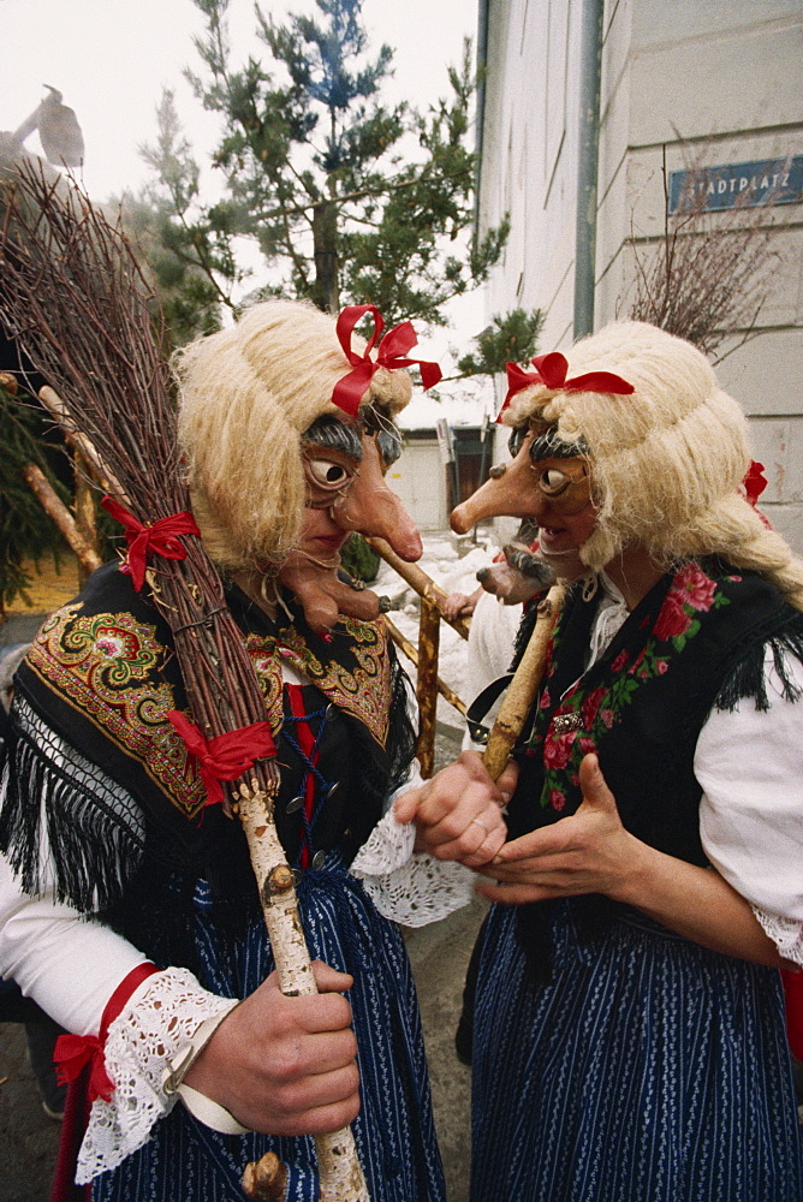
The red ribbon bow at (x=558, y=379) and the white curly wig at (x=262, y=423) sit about 10.7 inches from each other.
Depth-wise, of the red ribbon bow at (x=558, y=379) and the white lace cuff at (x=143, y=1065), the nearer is the white lace cuff.
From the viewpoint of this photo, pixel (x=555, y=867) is 26.6 inches away.
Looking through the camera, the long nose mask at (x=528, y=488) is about 28.6 inches away.
